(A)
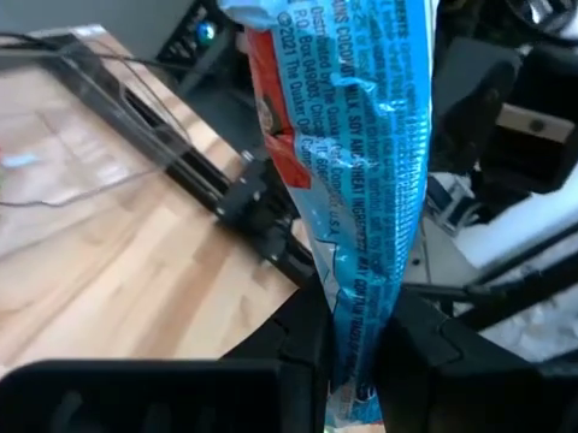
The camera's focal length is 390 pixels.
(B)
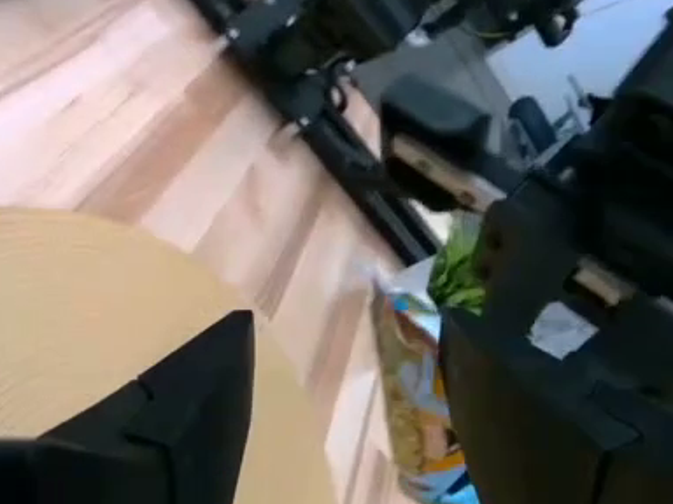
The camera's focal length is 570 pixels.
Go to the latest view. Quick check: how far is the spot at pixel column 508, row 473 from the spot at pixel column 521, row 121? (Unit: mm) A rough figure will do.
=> 3588
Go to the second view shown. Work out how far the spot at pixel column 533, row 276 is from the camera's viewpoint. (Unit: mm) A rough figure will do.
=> 172
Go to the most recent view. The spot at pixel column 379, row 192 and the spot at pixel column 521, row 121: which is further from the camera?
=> spot at pixel column 521, row 121
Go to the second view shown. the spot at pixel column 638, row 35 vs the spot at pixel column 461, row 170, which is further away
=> spot at pixel column 638, row 35
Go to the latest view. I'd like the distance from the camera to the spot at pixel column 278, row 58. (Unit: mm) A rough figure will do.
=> 548
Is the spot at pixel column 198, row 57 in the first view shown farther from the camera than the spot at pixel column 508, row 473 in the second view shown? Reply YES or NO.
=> YES.
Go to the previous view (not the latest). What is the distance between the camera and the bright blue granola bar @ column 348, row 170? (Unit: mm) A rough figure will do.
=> 70
